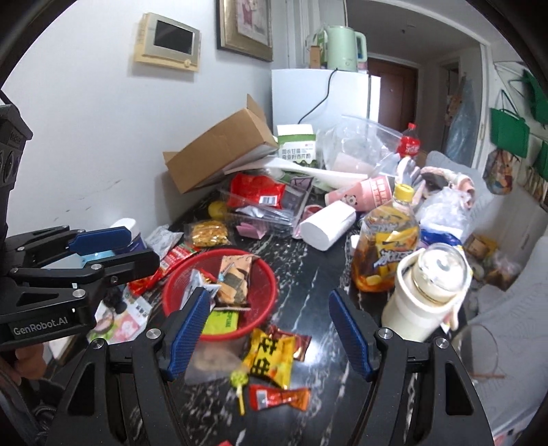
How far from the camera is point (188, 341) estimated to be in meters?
0.08

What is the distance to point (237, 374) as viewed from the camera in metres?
0.23

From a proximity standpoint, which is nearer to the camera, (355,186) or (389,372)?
(389,372)

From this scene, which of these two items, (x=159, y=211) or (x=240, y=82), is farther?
(x=240, y=82)

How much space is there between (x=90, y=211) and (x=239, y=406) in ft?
1.45

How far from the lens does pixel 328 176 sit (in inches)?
18.51

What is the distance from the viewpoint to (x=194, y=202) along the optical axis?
2.154 ft

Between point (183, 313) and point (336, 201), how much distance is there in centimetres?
47.5

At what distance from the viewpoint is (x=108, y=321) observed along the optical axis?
27.8 cm

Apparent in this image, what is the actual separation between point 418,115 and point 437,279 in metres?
3.66

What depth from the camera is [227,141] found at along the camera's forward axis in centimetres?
39.9

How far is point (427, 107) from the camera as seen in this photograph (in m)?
2.05

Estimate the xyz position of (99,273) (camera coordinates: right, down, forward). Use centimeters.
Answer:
(-9.1, 2.1, 8.4)

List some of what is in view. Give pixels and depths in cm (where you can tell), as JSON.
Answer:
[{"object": "brown snack packet", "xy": [235, 281], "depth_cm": 32.4}, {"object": "drink bottle", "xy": [387, 247], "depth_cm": 28.0}, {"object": "red basket", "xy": [270, 274], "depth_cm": 32.6}, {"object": "glass", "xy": [480, 353]}, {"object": "white lidded cup", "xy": [427, 294], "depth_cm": 19.0}, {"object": "green packet", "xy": [221, 323], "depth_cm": 28.8}]

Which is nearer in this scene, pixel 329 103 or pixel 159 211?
pixel 159 211

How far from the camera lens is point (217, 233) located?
0.47 meters

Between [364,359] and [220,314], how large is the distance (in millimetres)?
274

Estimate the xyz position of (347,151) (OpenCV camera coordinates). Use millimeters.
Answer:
(225, -240, 551)
